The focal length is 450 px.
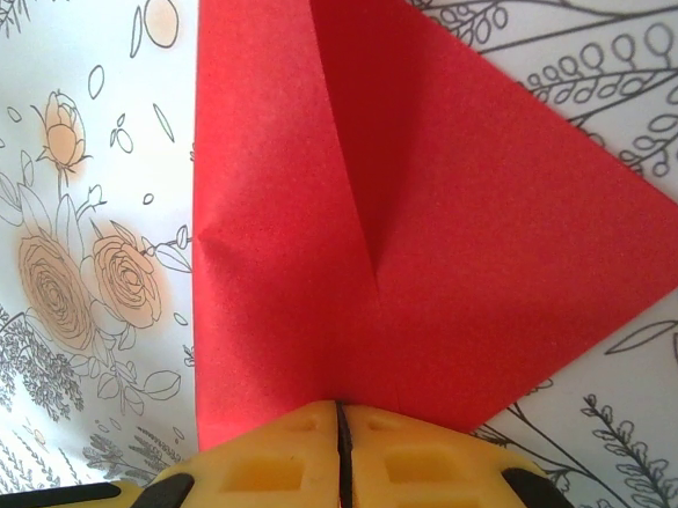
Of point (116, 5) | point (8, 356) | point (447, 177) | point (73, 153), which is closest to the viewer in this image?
point (447, 177)

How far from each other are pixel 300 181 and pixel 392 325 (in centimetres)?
2.9

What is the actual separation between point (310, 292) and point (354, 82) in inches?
1.45

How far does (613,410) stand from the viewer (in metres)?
0.064

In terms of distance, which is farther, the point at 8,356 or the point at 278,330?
the point at 8,356

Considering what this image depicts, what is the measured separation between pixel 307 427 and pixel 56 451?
0.166 m

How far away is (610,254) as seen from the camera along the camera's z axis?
5.7 centimetres

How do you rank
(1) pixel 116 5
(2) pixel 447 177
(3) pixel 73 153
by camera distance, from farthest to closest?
(3) pixel 73 153 → (1) pixel 116 5 → (2) pixel 447 177

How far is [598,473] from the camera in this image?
0.068m

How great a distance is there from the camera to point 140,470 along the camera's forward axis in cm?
15.1

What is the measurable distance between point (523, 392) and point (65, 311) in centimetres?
13.5

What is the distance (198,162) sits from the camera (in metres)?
0.086

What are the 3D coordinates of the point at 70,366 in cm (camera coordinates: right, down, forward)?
(-9.1, 3.8, 15.4)

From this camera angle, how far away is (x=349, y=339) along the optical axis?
82 millimetres

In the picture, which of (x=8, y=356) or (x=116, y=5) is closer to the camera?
(x=116, y=5)

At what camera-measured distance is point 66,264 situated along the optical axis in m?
0.131

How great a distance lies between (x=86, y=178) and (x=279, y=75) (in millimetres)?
68

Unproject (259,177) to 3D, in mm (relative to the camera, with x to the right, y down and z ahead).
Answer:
(-14, -13, 78)

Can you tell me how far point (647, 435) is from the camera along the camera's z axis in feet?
0.205

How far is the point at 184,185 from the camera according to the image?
0.094m

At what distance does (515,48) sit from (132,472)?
169 millimetres

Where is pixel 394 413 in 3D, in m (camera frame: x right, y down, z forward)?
(0.010, 0.029, 0.082)

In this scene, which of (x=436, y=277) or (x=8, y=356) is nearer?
(x=436, y=277)
